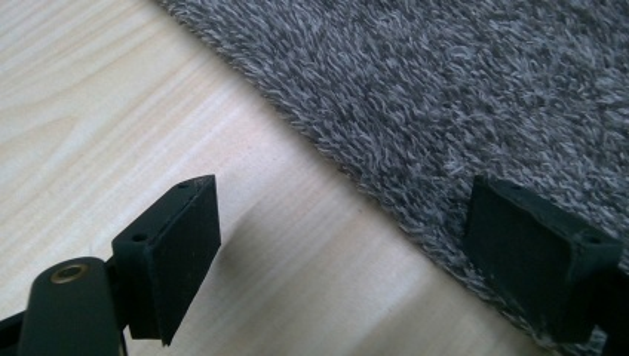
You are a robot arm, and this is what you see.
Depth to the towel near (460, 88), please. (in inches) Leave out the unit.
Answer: 4.1
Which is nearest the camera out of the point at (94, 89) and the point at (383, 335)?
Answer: point at (383, 335)
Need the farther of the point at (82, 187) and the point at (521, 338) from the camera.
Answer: point at (82, 187)
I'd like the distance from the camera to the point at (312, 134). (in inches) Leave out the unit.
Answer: 4.0
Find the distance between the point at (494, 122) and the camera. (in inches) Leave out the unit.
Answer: 3.9
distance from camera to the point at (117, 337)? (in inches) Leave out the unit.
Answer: 1.8
